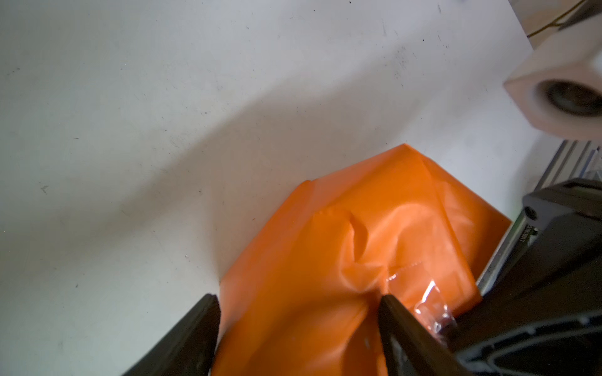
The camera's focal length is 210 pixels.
In the gripper's own frame, what is the left/right and up/down move toward the creased orange wrapping paper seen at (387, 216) (centimetres)? A rough figure will do.

4 right, 3 up

how much further forward from the gripper tips to the creased orange wrapping paper
Answer in centimetres. A rough figure will do.

2

